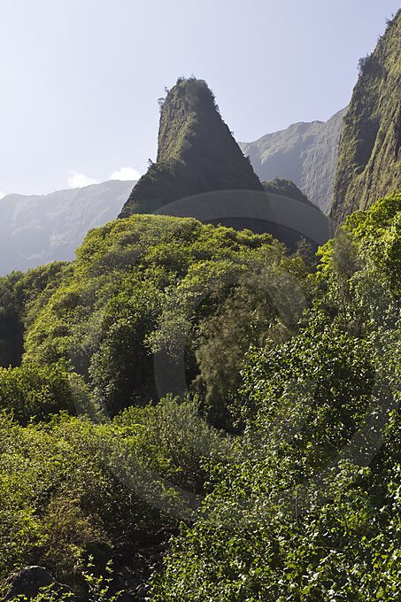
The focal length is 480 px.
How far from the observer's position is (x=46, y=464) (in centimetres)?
1912

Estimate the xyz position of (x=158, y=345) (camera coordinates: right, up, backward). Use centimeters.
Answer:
(-273, -301, -3183)

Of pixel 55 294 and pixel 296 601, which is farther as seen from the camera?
pixel 55 294

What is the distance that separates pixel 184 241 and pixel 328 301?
33570mm

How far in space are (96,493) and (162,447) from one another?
3130 millimetres

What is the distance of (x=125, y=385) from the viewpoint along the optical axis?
3566 cm

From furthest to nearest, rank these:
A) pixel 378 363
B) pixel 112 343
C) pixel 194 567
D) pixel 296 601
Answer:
pixel 112 343 > pixel 378 363 > pixel 194 567 > pixel 296 601

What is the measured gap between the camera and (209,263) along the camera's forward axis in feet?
126

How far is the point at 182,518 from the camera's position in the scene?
18.0 metres

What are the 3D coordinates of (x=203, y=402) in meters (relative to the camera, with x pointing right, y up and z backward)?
(0.16, -5.47, -25.56)

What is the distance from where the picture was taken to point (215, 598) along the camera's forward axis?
26.5ft

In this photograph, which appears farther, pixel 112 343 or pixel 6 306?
pixel 6 306

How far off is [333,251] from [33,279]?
57.1 m

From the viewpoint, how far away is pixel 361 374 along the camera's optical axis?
38.8 ft

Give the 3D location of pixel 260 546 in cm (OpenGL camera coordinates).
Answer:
(110, -454, -849)

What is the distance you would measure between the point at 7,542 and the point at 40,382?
24804mm

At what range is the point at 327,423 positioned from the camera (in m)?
11.2

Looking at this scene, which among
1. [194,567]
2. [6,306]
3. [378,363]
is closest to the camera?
[194,567]

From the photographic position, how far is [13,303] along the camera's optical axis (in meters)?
69.5

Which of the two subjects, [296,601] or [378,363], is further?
[378,363]

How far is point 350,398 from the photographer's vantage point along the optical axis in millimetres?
11434

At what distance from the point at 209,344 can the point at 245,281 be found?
18.4ft

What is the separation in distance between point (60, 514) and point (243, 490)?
365 inches
